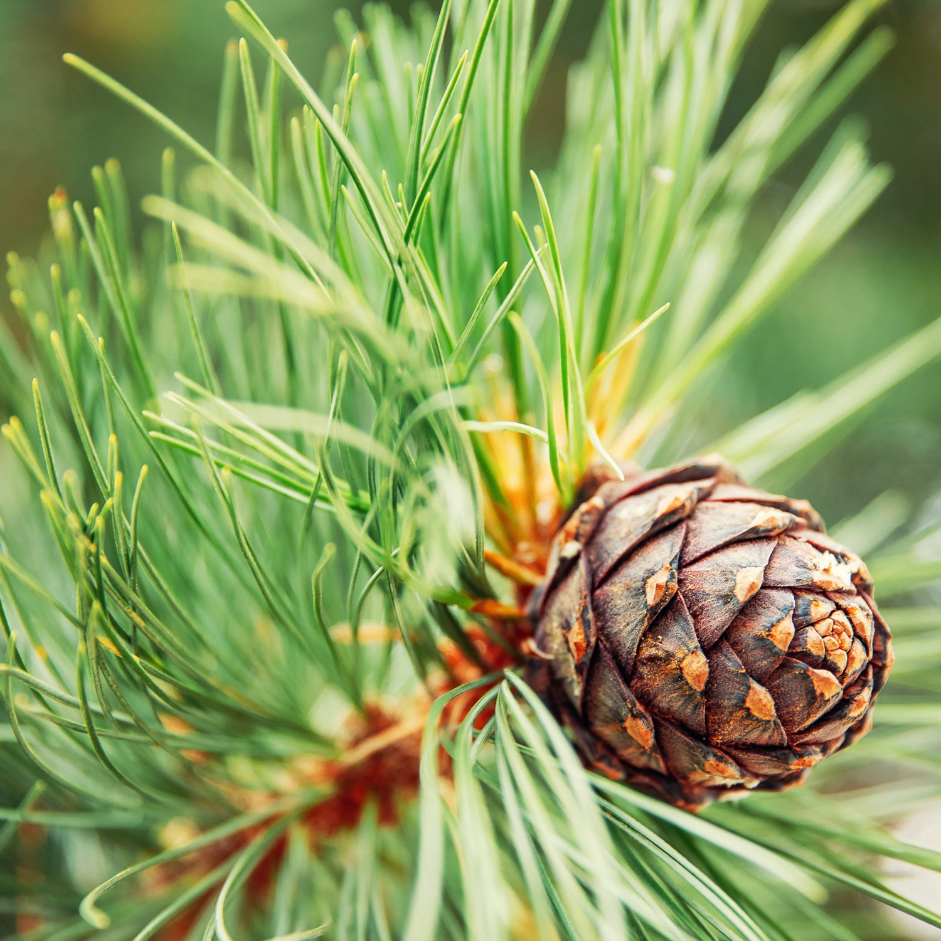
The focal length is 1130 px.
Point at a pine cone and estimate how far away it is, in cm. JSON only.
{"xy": [705, 634], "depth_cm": 16.2}
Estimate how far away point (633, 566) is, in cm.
16.7
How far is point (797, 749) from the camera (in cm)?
16.4
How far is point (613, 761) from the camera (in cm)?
17.3
